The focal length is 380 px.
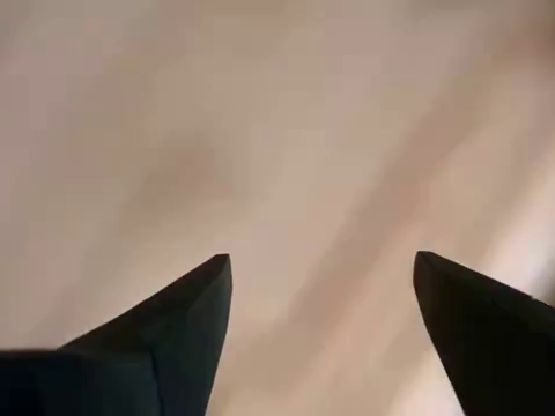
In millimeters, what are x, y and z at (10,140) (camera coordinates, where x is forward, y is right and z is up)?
(214, -152, 39)

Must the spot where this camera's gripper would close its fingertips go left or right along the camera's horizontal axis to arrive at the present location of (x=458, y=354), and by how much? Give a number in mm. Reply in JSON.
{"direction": "right", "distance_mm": 29}

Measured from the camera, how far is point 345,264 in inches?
11.37

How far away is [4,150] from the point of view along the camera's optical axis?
214 millimetres

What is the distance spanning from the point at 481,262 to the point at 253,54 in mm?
261

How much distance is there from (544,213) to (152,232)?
13.61 inches

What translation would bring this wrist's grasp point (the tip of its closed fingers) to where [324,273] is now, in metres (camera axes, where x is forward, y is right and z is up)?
(0.176, 0.023, -0.031)

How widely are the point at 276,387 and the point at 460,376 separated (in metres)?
0.230

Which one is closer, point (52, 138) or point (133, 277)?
point (52, 138)

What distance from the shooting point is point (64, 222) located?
22.8 cm

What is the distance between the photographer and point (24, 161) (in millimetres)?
217

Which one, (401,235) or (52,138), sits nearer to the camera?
(52,138)

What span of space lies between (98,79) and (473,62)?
0.279m

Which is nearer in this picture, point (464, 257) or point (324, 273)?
point (324, 273)

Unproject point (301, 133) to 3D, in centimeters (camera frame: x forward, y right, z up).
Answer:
(26.4, 1.7, 5.3)

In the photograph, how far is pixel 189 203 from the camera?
24.8 centimetres

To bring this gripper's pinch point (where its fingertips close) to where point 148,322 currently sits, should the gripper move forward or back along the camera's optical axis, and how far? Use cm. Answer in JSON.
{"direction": "back", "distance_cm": 4.2}

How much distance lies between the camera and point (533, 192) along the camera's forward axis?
1.108 ft

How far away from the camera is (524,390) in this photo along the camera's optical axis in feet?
0.212

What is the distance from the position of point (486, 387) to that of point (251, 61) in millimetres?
226

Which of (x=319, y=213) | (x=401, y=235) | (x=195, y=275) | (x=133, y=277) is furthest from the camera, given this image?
(x=401, y=235)

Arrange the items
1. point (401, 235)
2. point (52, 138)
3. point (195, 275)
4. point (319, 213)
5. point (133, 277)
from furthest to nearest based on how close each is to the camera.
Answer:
point (401, 235), point (319, 213), point (133, 277), point (52, 138), point (195, 275)

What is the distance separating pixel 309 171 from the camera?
0.270 metres

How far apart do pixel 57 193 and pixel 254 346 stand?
16.7cm

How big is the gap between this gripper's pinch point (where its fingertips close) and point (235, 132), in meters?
0.163

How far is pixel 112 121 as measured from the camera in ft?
0.749

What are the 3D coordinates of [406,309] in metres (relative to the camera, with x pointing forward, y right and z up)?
(0.312, 0.108, -0.084)
